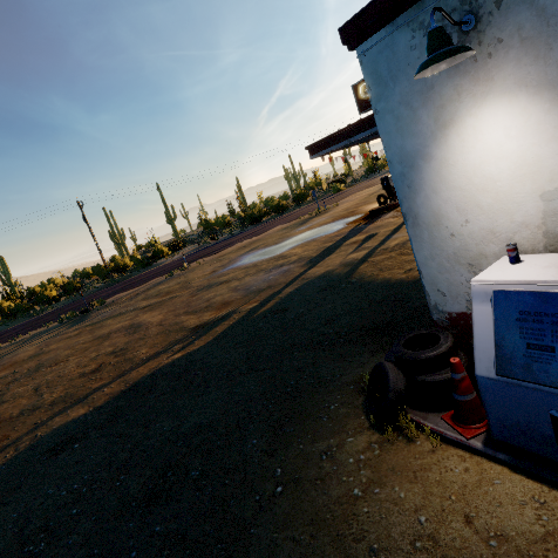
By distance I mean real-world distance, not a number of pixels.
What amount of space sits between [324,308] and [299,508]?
18.2 ft

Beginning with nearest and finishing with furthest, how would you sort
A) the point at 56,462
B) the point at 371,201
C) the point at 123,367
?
1. the point at 56,462
2. the point at 123,367
3. the point at 371,201

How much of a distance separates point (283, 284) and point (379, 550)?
9.91 m

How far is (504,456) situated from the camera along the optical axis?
3.41 m

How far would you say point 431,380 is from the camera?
4.09m

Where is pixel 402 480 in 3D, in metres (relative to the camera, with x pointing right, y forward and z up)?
(1.18, 3.69, -1.91)

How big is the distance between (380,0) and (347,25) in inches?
17.9

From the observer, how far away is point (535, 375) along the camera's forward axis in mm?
2996

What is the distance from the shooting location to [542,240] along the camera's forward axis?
3.41m

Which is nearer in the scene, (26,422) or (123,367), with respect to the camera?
(26,422)

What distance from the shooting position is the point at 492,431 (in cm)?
354

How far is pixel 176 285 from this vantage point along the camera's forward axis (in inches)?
800

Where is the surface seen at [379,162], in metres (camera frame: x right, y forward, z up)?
(15.48, 57.84, 18.18)

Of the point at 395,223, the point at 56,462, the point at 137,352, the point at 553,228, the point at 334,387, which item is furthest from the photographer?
the point at 395,223

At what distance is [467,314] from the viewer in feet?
14.3

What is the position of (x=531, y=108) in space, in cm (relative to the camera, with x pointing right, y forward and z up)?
(205, 305, 139)

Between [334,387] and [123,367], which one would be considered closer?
[334,387]

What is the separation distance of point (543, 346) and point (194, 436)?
4819 mm

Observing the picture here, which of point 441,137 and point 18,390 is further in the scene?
point 18,390

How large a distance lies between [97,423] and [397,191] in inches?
281

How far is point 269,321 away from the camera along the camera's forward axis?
975 cm

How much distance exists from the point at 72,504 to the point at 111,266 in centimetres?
3450

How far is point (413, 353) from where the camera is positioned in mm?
4224
